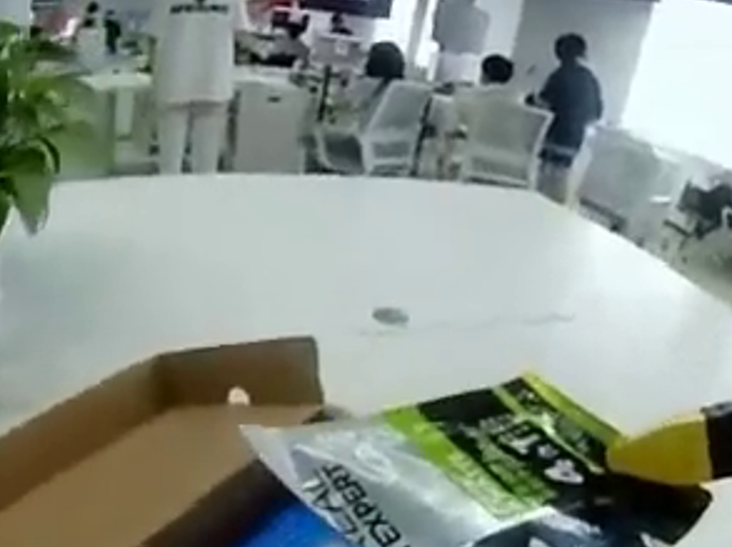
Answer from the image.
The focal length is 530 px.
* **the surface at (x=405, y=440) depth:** 19.2 cm.
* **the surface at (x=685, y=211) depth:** 421.0 cm.
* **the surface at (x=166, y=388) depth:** 35.9 cm.
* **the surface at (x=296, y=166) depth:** 327.2 cm.
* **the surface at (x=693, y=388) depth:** 53.0 cm.
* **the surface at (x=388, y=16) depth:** 329.1 cm.
